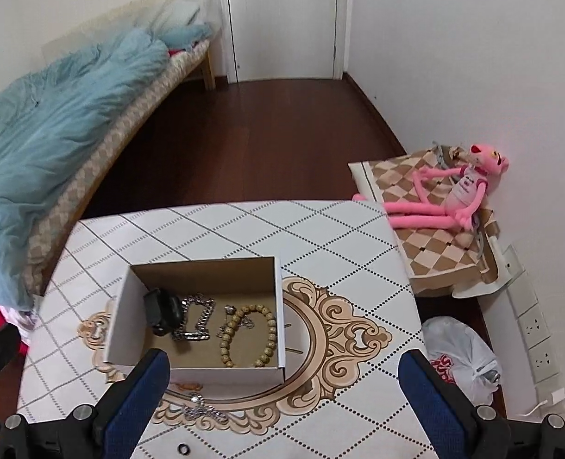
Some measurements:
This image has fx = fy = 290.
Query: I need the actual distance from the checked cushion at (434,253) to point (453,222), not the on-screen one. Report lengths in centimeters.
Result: roughly 12.8 centimeters
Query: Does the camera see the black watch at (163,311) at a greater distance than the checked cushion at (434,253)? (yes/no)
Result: no
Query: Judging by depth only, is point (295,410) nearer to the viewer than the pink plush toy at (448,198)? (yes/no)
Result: yes
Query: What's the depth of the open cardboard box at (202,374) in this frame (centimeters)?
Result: roughly 23.0 centimeters
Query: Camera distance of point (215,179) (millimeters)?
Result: roughly 1247 millimeters
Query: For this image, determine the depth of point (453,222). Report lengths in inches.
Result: roughly 27.6 inches
